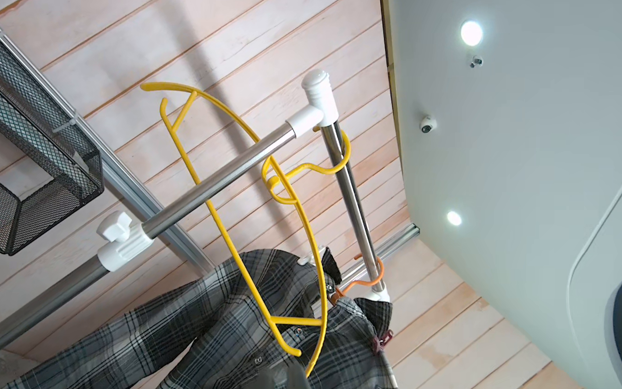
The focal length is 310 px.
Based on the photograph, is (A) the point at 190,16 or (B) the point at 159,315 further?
(B) the point at 159,315

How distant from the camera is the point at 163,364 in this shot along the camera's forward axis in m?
0.517

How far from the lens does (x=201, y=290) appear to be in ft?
1.807

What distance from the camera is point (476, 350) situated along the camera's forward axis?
2.619 feet

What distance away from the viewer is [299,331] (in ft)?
1.590

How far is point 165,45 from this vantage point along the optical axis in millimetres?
437

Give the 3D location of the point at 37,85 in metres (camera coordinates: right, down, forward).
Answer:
(-0.330, -0.123, 0.342)

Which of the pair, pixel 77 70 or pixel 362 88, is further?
pixel 362 88

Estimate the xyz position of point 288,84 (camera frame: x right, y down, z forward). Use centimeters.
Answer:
(-4.6, -19.3, 57.9)

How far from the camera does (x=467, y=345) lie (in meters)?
0.808

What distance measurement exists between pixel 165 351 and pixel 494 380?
28.82 inches

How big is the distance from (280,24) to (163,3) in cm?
18.7

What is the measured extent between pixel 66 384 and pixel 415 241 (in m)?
0.901

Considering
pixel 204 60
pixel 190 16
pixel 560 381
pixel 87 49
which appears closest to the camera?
pixel 87 49

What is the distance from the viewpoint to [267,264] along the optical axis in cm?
57.6

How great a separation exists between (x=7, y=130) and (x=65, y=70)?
0.152m

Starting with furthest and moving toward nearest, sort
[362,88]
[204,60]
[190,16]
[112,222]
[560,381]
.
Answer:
1. [560,381]
2. [362,88]
3. [204,60]
4. [190,16]
5. [112,222]

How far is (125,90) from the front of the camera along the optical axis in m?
0.439

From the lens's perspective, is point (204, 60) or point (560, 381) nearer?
point (204, 60)

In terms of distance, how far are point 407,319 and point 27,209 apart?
33.71 inches

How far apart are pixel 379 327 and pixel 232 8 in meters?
0.507

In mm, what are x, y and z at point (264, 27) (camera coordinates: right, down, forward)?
(-79, -256, 505)

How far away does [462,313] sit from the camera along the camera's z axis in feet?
2.796
